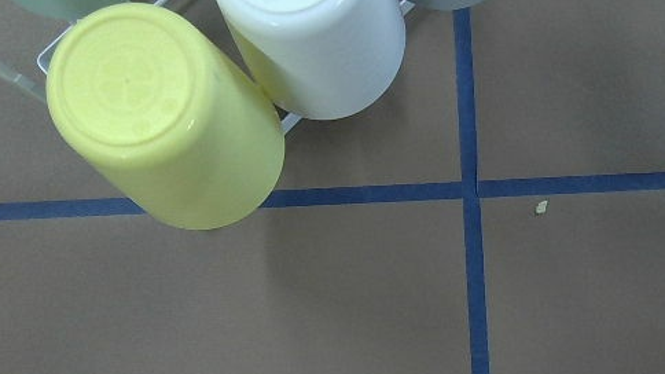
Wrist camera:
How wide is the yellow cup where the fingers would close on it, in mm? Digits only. 59
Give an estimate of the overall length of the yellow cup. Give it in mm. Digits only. 98
